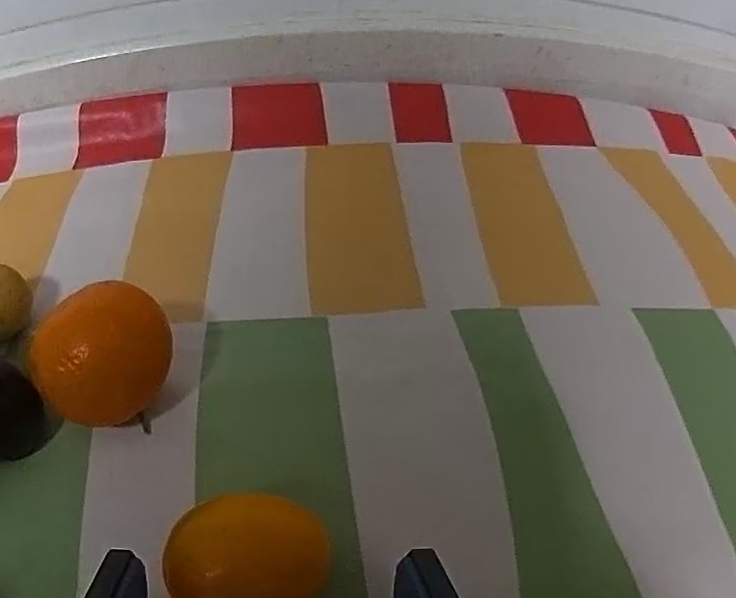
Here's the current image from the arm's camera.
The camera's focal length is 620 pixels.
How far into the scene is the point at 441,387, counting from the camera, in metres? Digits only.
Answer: 0.175
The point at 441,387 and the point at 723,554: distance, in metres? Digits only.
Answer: 0.096
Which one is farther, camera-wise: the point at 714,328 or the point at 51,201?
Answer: point at 51,201
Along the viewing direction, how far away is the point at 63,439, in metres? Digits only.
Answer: 0.154
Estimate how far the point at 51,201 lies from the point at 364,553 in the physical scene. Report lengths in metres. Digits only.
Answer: 0.199
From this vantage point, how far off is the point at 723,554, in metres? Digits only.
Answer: 0.139
